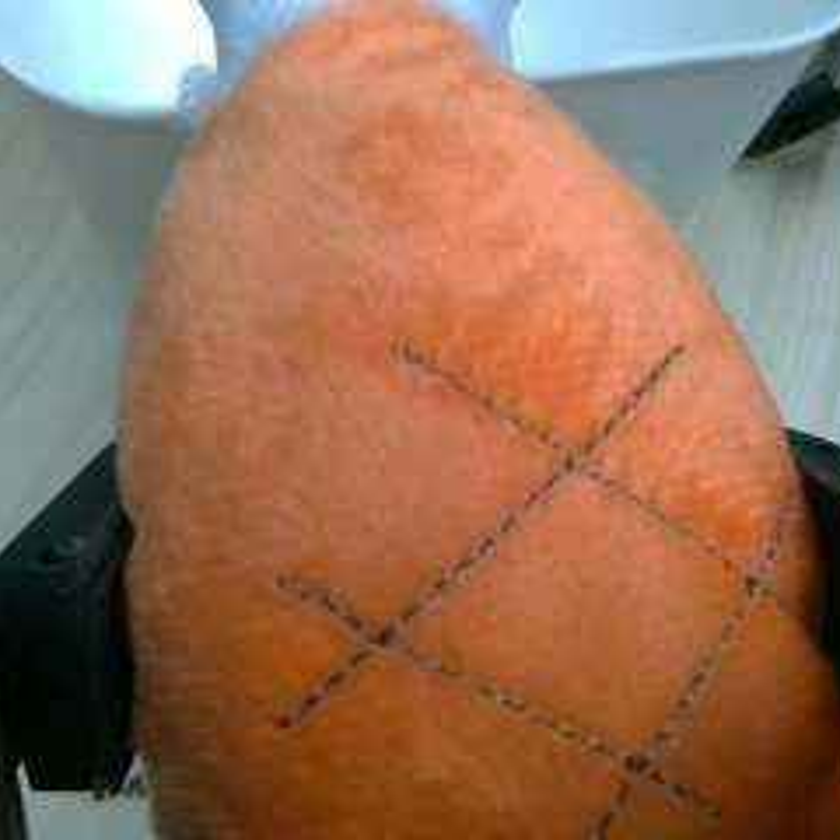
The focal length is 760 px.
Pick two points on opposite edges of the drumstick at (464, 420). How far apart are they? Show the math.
Actual span: about 6.5 cm
Edges: (120, 420), (778, 420)
Span in pixels = 778 - 120 = 658 px
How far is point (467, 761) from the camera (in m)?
0.061
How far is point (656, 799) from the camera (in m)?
0.064
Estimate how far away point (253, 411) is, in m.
0.067
